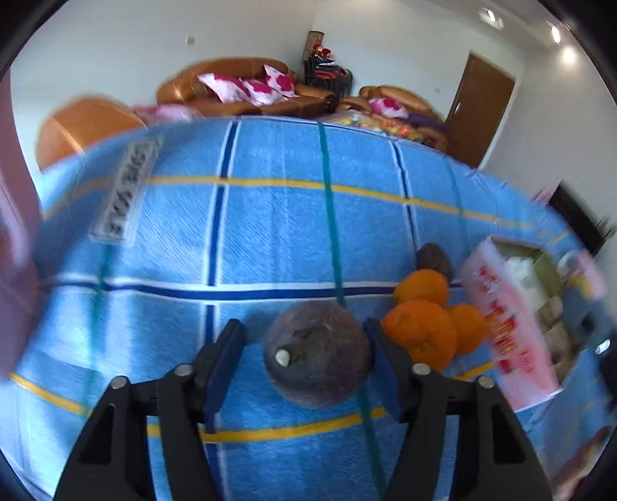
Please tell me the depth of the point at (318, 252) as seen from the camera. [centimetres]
15.4
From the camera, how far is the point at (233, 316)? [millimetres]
123
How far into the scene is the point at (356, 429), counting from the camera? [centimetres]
9.7
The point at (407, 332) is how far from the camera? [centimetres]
10.4
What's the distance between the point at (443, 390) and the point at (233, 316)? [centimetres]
10.7
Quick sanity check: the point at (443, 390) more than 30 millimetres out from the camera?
yes
